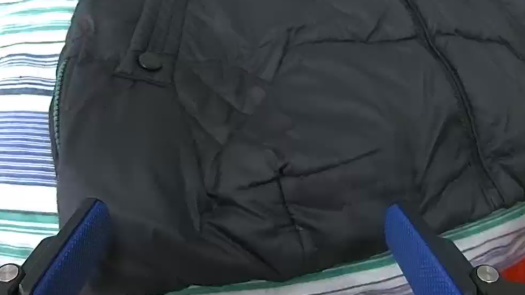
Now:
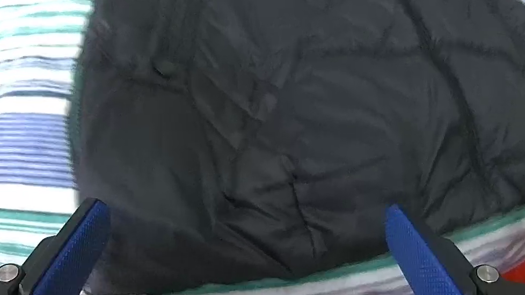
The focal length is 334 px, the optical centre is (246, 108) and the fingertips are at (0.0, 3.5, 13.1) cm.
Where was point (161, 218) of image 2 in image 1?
[141, 218]
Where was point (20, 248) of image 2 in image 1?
[5, 248]
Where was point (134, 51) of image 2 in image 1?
[119, 46]
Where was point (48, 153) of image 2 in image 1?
[32, 151]
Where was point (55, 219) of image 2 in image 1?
[39, 219]
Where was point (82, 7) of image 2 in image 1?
[69, 3]
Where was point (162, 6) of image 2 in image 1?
out of view
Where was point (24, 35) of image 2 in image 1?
[11, 33]
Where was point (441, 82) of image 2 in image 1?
[438, 71]
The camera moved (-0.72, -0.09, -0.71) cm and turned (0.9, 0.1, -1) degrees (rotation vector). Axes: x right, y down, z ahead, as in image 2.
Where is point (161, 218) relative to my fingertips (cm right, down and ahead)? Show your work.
Same point in image 1: (141, 218)
Lens distortion: too large to triangulate
Depth by eye ~ 12.6 cm
Right of the camera ~ -3.4 cm
Down from the camera ~ 4.4 cm
From the fingertips = (right, down, depth) - fingertips = (-3.4, 4.4, 12.6) - (0.0, 3.5, 13.1) = (-3.4, 0.9, -0.5) cm
Would the fingertips close on that exact spot? maybe
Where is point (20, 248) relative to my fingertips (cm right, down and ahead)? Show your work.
Same point in image 1: (5, 248)
Lens distortion: too large to triangulate
Depth by eye ~ 13.6 cm
Right of the camera ~ -12.1 cm
Down from the camera ~ 7.5 cm
From the fingertips = (right, down, depth) - fingertips = (-12.1, 7.5, 13.6) - (0.0, 3.5, 13.1) = (-12.1, 4.0, 0.5) cm
Would the fingertips close on that exact spot? no
